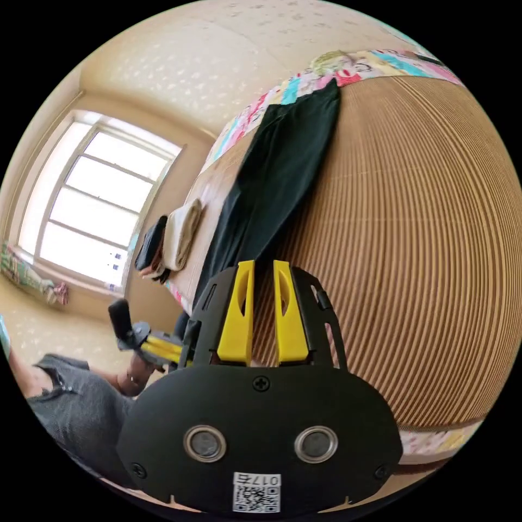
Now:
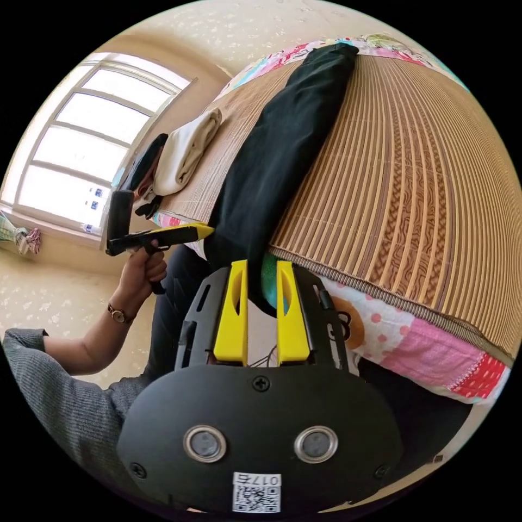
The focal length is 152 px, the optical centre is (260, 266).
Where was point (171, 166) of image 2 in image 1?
[172, 248]
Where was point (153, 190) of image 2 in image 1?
[162, 264]
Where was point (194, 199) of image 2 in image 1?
[189, 280]
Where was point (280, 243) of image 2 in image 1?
hidden
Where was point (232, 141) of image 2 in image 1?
[206, 238]
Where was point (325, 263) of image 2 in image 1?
hidden
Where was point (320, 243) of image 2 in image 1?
hidden
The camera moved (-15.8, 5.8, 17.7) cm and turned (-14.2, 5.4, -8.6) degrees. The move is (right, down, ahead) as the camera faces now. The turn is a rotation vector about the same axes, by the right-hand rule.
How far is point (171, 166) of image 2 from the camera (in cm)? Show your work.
Match in image 1: (172, 248)
Lens distortion: too large to triangulate
Estimated depth ≈ 46.3 cm
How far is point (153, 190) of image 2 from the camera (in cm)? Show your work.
Match in image 1: (162, 264)
Lens distortion: too large to triangulate
Estimated depth ≈ 56.5 cm
